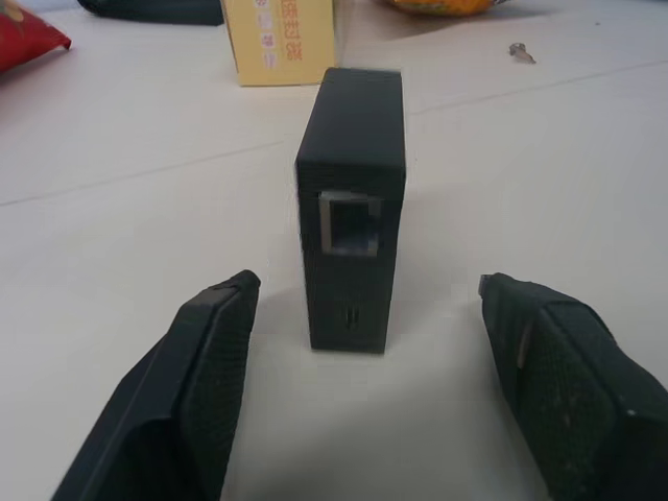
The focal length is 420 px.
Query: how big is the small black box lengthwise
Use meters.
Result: Around 0.070 m
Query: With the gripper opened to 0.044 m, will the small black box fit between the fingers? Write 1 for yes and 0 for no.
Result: 1
